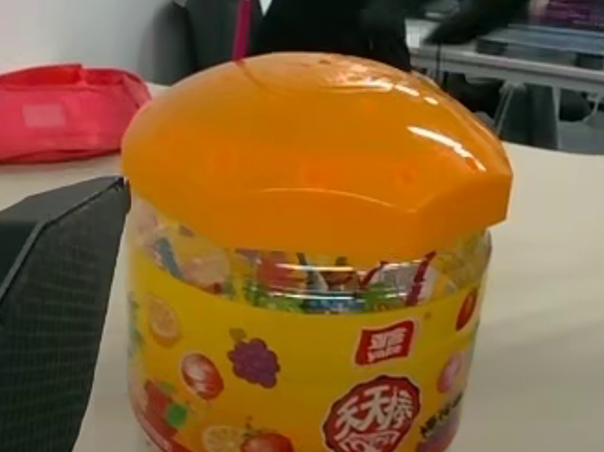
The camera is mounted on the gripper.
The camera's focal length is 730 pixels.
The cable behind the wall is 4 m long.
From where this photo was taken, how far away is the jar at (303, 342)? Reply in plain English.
The depth is 22.1 centimetres.
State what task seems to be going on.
The gripper seems to be approaching or handling a plastic candy container on a table.
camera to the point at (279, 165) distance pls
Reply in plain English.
I'd say 21.1 centimetres.
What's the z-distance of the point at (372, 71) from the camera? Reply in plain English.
Around 25.6 centimetres.
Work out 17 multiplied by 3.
51
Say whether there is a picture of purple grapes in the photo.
Yes, there is.
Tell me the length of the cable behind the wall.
4 m
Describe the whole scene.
A clear container with an orange lid and a yellow label showing fruit stands on a pale table. A dark, textured gripper part is at the left edge, and a red fabric item lies behind it. The background is blurry, with dark shapes and another table.
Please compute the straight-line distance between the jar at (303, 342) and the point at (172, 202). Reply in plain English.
It comes to 5.7 centimetres.
